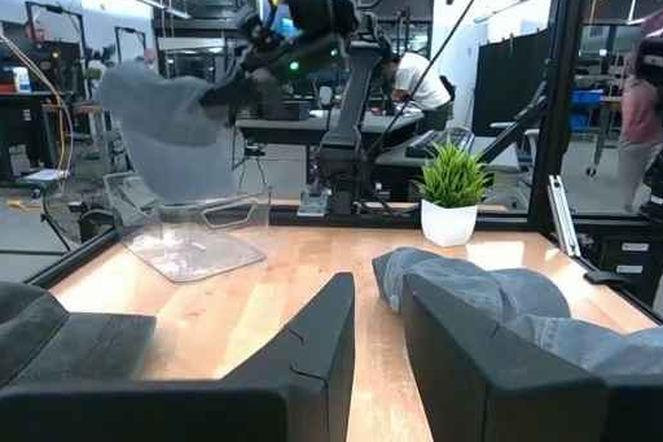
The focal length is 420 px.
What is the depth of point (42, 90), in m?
3.513
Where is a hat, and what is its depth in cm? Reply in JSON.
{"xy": [176, 132], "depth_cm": 56.0}
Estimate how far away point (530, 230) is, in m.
0.771
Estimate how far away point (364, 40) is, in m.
0.816
